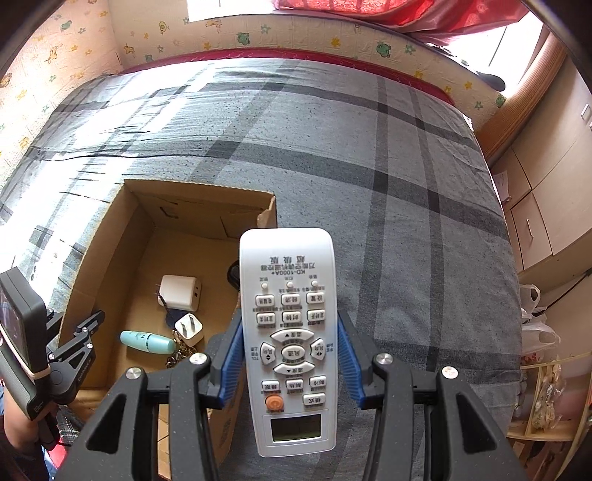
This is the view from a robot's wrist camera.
- Out of the spot at pixel (201, 350) and the spot at pixel (308, 164), which is closer in?
= spot at pixel (201, 350)
- Depth of the spot at pixel (412, 135) from the viewer in centimeters? Just the number.
= 45.3
- Find the depth of the spot at pixel (225, 296). Answer in centimeters. Just the number.
= 28.6
- Range to the spot at pixel (473, 152) in centimeters? Just the number.
= 44.2
- Find the distance between the spot at pixel (452, 231) and the camera. Answer in centimeters. Just the number.
= 34.5
- What's the straight distance from the spot at pixel (386, 269) over to the spot at pixel (412, 135) in centimeters? Just the number.
= 39.1
- How distant is the spot at pixel (308, 164) from the spot at pixel (201, 350) in centimeters? Just the number.
= 34.7
- I'd like the distance from the camera to the spot at pixel (386, 269). Answer in centimeters. Just the number.
= 30.8
